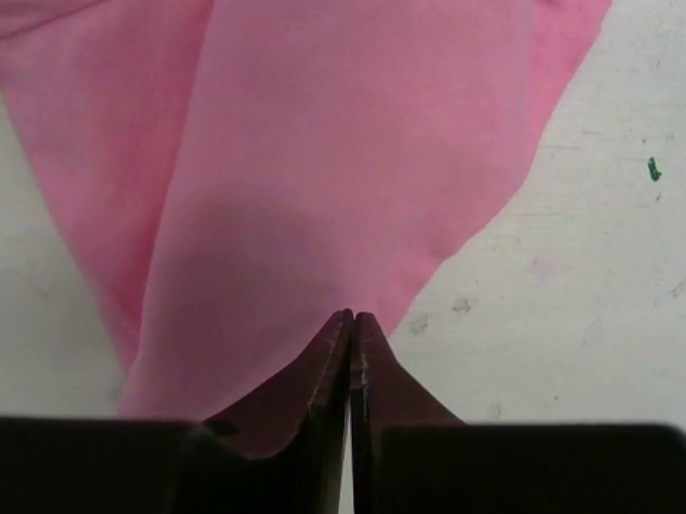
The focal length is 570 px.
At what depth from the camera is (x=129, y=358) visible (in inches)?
6.73

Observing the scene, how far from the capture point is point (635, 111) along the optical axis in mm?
164

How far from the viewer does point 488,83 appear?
15.0 centimetres

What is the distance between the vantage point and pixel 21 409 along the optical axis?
0.179 meters

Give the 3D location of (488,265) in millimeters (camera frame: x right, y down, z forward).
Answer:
(46, 3, 179)

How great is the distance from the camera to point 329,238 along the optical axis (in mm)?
160

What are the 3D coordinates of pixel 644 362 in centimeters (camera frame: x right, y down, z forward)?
(11.2, 3.9, 20.4)

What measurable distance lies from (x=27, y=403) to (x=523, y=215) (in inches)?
6.40

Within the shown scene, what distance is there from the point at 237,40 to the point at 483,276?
0.100m

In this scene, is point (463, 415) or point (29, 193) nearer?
point (29, 193)

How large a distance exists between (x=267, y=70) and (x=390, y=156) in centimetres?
3.9

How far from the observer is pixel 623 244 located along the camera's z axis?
0.182 metres

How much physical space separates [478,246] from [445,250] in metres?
0.011

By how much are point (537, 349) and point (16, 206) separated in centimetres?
16.5

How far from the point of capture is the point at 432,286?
0.590ft

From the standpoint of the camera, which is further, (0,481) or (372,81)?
(372,81)

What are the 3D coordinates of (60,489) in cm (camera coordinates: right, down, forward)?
(-1.6, 1.3, 3.3)

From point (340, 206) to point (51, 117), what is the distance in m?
0.075

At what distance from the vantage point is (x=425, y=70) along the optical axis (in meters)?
0.147

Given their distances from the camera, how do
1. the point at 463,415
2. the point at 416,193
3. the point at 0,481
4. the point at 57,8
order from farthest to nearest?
the point at 463,415 > the point at 416,193 > the point at 57,8 > the point at 0,481

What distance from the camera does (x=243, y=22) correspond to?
0.138 m

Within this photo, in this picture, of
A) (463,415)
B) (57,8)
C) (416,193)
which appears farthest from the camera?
(463,415)

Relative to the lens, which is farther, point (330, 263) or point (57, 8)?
point (330, 263)
